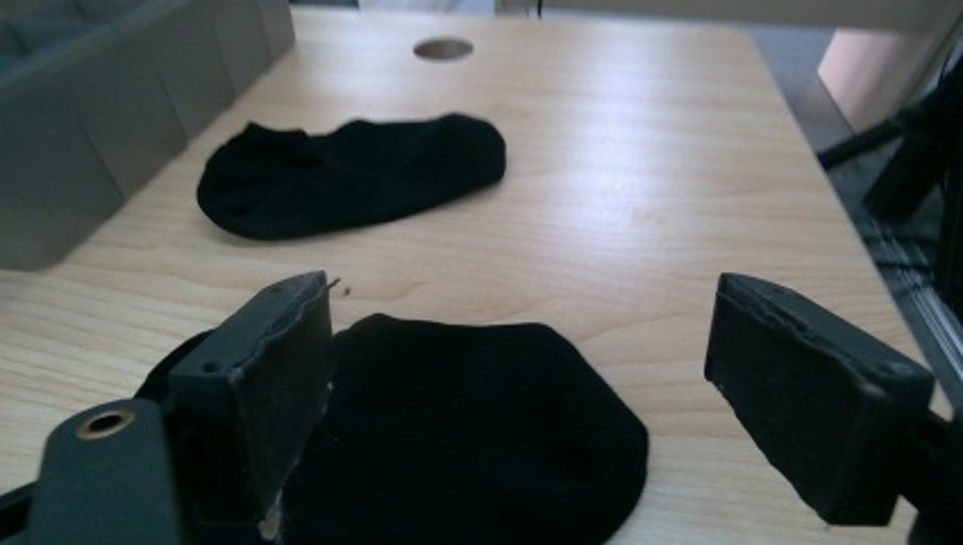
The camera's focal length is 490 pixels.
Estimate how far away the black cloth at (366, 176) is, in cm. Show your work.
Real span ≈ 15.7 cm
Opposite edges: (197, 184), (504, 170)
Span in the image = √((504 − 197)² + (184 − 170)²) = 307 px
Depth = focal length × real span / span in the image = 490 × 15.7 / 307 = 25.1 cm
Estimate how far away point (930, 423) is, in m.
0.062
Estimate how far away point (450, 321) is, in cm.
20.4
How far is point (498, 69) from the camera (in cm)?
37.3
